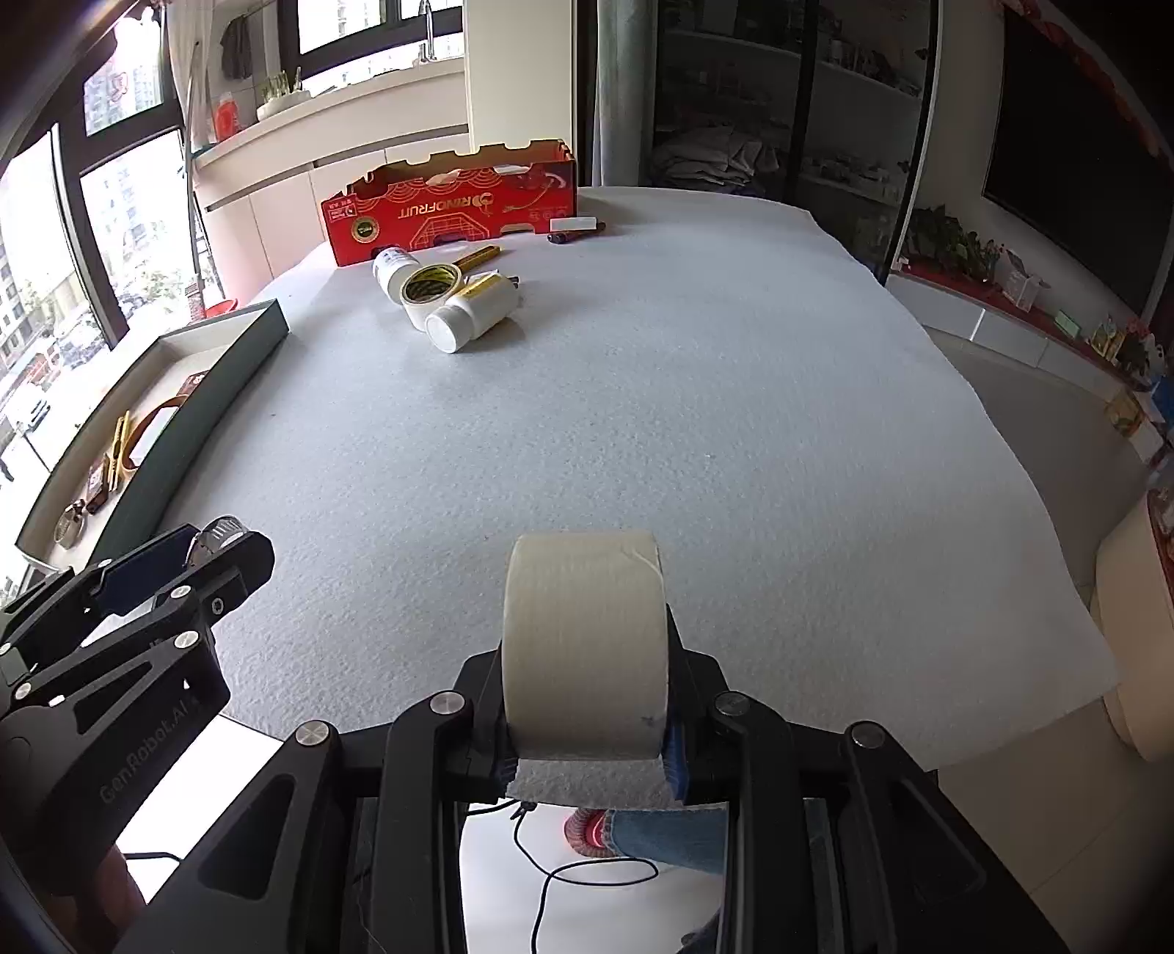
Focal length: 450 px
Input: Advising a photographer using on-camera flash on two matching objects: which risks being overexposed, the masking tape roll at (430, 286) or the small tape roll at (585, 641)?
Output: The small tape roll
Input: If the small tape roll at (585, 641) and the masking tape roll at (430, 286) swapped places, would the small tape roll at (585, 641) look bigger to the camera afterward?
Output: No
